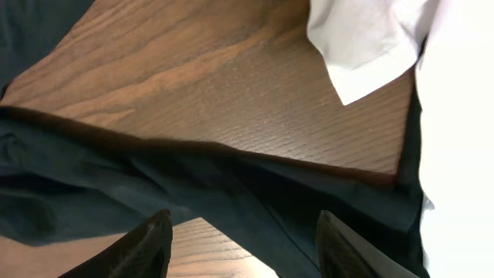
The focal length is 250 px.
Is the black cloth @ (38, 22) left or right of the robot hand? left
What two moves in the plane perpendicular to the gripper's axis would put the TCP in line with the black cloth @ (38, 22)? left 7.6 inches and up 2.9 inches
